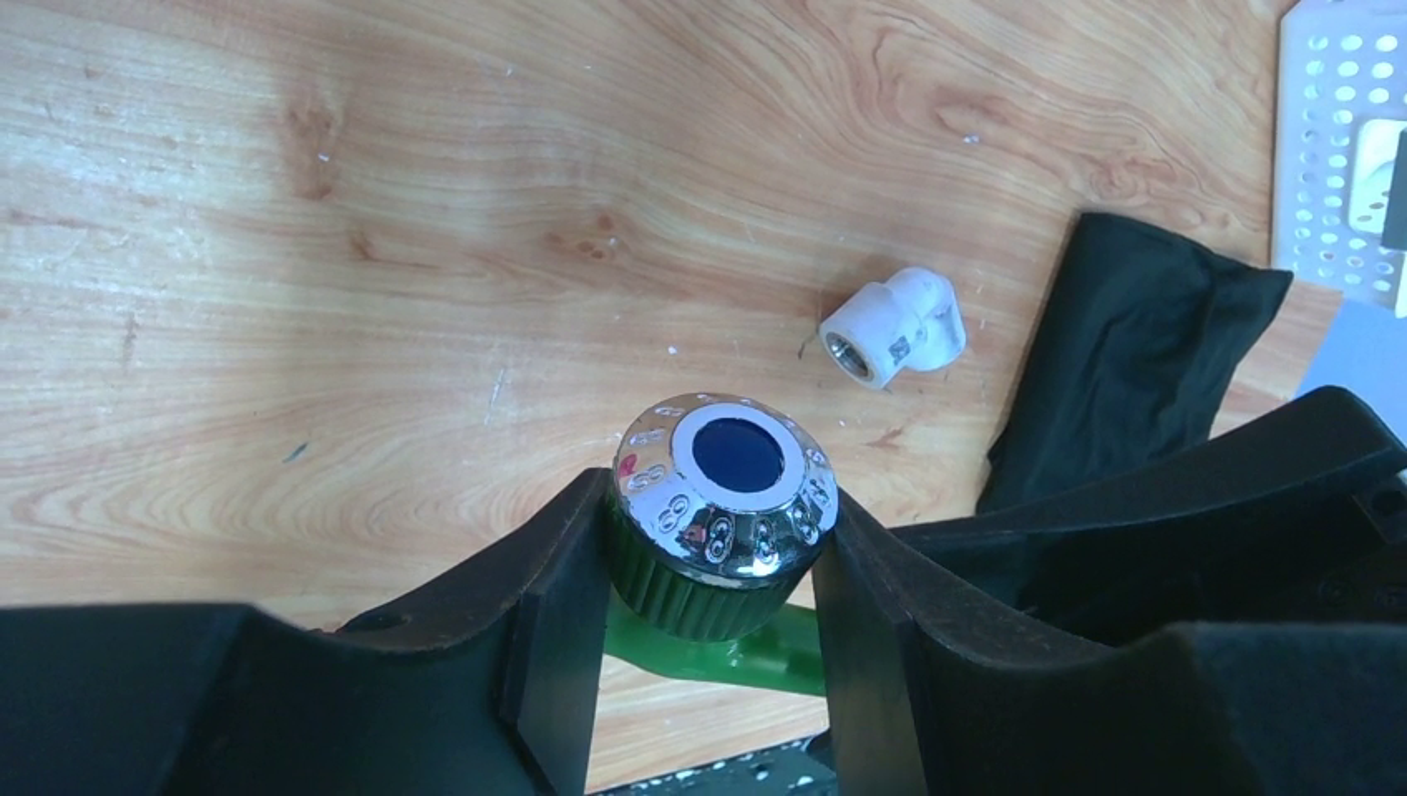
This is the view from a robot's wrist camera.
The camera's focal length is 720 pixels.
1. To centre the black cloth @ (x=1160, y=310), which direction would be counterproductive to pan, left or right?
left
2. Would turning the camera left reduce the error in centring the black cloth @ (x=1160, y=310)?
no
